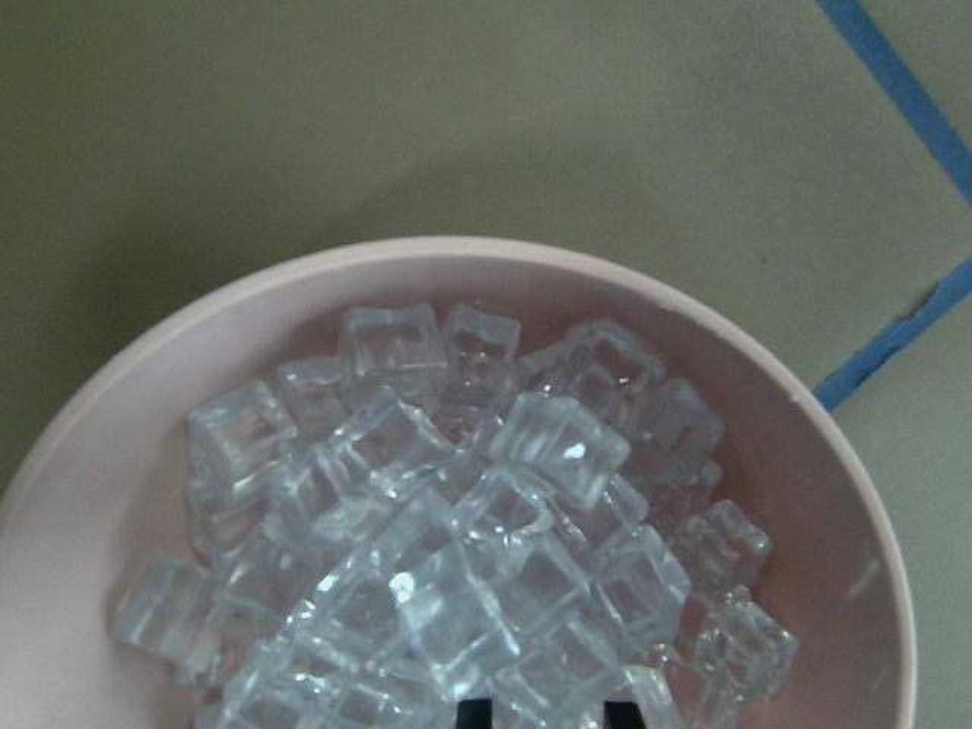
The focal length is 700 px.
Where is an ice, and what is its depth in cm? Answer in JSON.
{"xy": [552, 433], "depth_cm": 16.5}
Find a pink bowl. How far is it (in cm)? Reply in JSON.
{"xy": [93, 504], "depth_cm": 16.6}
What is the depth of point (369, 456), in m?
0.187
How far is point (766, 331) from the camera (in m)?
0.239
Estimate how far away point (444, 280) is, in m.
0.164
